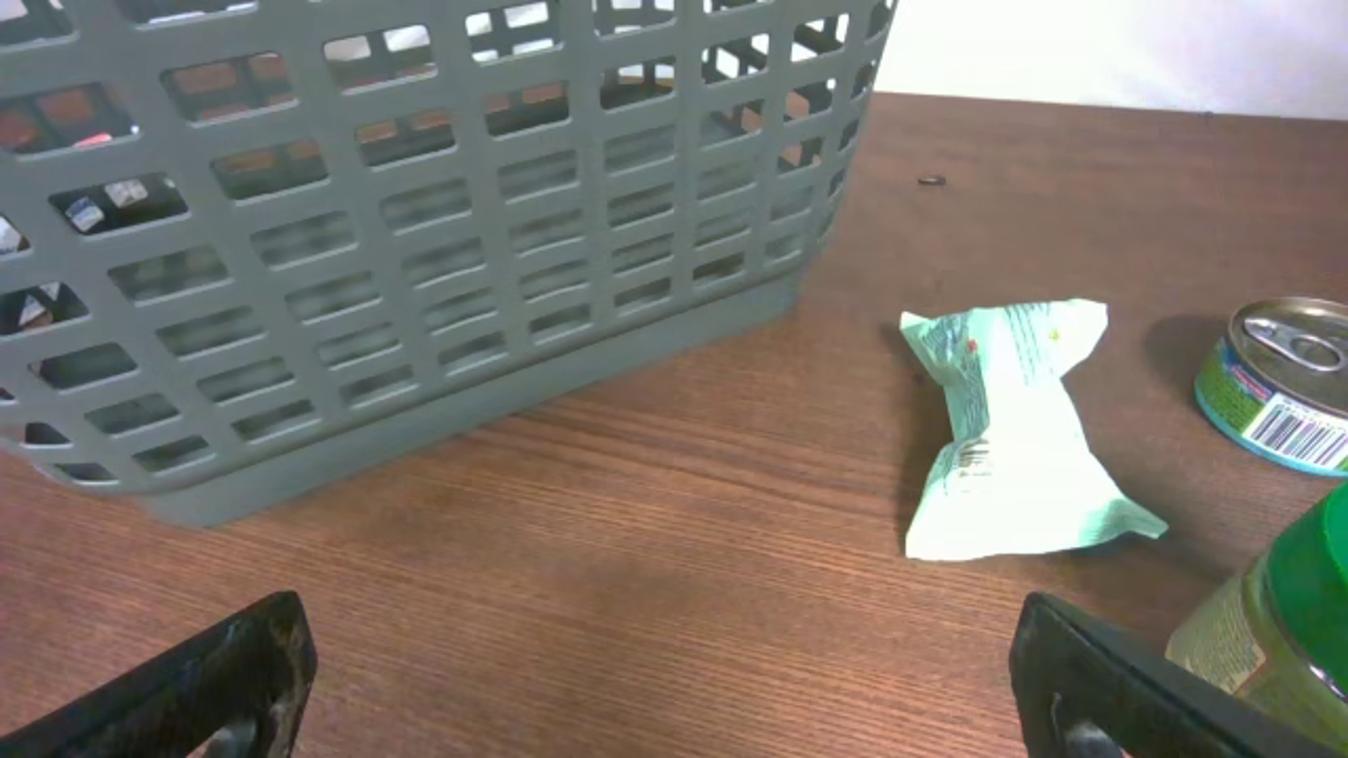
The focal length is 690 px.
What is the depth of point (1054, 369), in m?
0.254
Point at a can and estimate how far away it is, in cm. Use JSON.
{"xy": [1281, 380], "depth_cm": 26.7}
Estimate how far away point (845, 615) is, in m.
0.238
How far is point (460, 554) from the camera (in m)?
0.261
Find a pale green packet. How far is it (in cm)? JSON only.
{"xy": [1012, 434], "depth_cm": 23.8}
